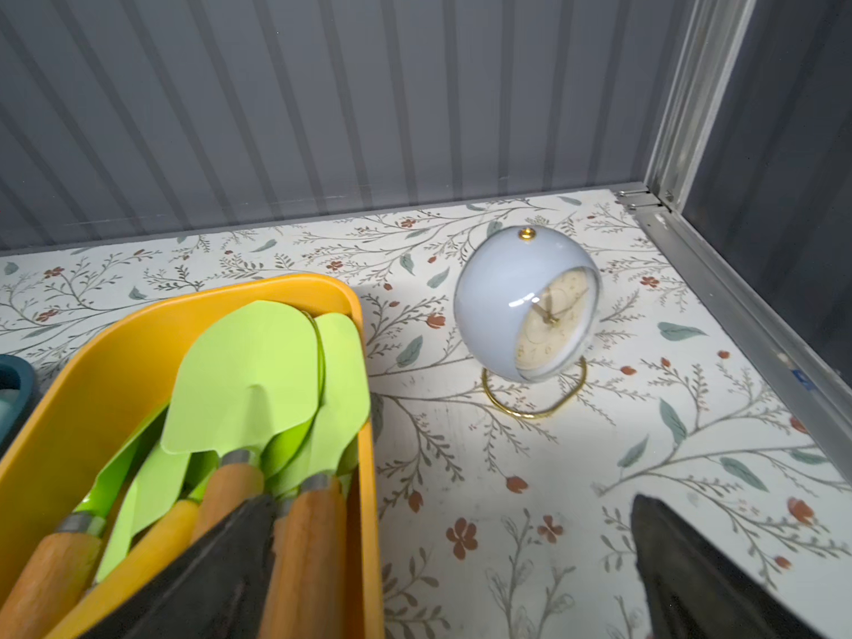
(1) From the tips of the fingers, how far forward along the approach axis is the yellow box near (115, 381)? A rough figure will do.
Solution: 12 cm
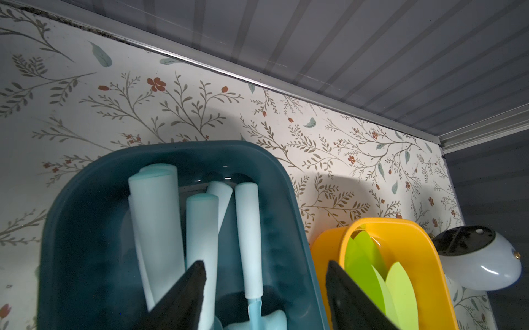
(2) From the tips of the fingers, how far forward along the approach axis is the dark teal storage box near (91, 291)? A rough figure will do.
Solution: 2 cm
